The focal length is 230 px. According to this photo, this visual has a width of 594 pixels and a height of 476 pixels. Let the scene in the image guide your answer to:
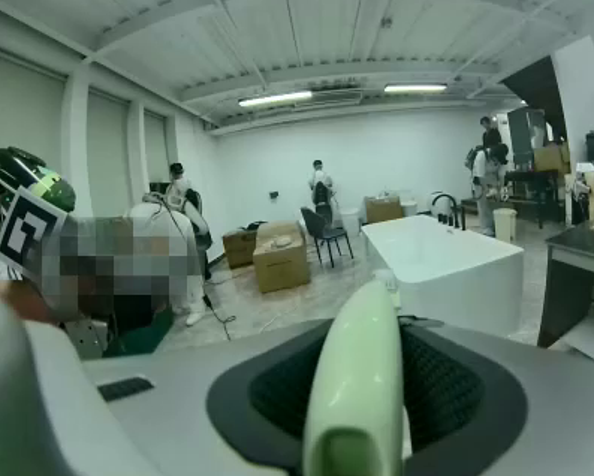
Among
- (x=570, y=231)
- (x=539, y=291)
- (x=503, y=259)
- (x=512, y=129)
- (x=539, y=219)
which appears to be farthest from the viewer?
(x=512, y=129)

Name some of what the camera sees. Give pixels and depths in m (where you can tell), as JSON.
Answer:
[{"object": "pale green long-handled plastic brush", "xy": [355, 409]}, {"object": "white freestanding bathtub", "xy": [442, 259], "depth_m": 1.685}]

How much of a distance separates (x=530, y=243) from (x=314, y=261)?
2961 millimetres

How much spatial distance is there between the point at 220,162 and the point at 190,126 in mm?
1149

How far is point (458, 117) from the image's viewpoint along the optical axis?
387.0 centimetres

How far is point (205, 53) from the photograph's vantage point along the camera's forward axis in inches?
91.66

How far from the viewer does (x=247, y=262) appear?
382.4 centimetres

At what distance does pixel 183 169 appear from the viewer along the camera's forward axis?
323.2 cm

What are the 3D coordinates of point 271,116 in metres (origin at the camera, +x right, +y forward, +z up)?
(-0.631, 4.346, 2.463)

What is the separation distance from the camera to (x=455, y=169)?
4.184 meters

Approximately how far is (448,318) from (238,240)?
3292 millimetres

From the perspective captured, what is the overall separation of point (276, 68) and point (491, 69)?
3767 mm

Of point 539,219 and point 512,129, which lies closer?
point 539,219

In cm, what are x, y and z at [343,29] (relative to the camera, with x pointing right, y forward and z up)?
(37.5, 195.9, 244.0)

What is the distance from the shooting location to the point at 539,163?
203.8 centimetres

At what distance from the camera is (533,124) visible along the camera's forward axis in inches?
84.78

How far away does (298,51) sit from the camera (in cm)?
245.4
